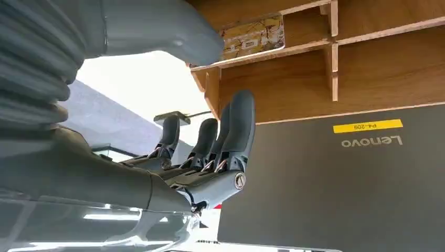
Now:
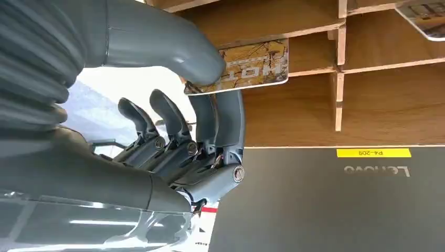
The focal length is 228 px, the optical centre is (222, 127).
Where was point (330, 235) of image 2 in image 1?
[334, 204]
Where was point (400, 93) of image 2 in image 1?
[390, 62]
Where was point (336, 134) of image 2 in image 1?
[333, 104]
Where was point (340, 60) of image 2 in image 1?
[334, 32]
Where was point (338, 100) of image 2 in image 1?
[333, 70]
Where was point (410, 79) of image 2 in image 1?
[397, 48]
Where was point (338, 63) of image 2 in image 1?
[332, 35]
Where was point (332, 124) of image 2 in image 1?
[329, 95]
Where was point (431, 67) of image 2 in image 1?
[416, 36]
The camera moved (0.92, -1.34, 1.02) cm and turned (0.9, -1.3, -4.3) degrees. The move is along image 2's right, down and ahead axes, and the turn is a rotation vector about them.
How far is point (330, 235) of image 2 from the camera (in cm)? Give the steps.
Same point in image 1: (334, 204)
Lens distortion: small
Corrected for the turn = (334, 204) rotated by (-0.9, 1.3, 4.3) degrees = (335, 217)
Parallax in y = 217 - 235 = -18 px
Pixels from centre = 217 - 127 = 90 px
Depth = (focal length * move down - pixels from centre * move ahead) / parallax = (228 * (-1.34) - 90 * 1.02) / (-18) = (-305.52 - 91.8) / (-18) = -397.32 / (-18) = 22.1 cm
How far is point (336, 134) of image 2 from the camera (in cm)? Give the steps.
Same point in image 1: (333, 104)
Lens distortion: small
Corrected for the turn = (333, 104) rotated by (-0.9, 1.3, 4.3) degrees = (341, 116)
Parallax in y = 116 - 134 = -18 px
Pixels from centre = 116 - 127 = -11 px
Depth = (focal length * move down - pixels from centre * move ahead) / parallax = (228 * (-1.34) - (-11) * 1.02) / (-18) = (-305.52 - (-11.22)) / (-18) = -294.3 / (-18) = 16.4 cm
